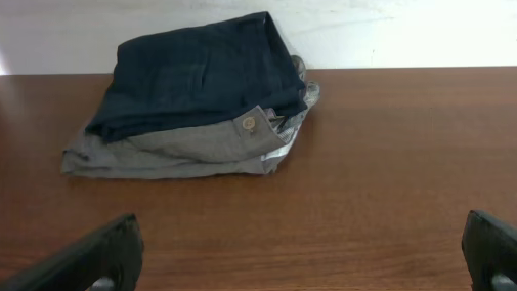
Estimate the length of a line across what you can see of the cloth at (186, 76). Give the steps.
True size ≈ 23.8 cm
Edge pixels: (109, 88), (290, 62)
Apparent size = √((290 − 109)² + (88 − 62)²) = 183 px
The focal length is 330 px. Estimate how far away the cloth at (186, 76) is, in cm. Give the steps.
Depth = focal length × true size / apparent size = 330 × 23.8 / 183 = 42.9 cm
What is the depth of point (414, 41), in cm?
60.7
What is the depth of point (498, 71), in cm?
61.4
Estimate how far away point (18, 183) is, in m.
0.364
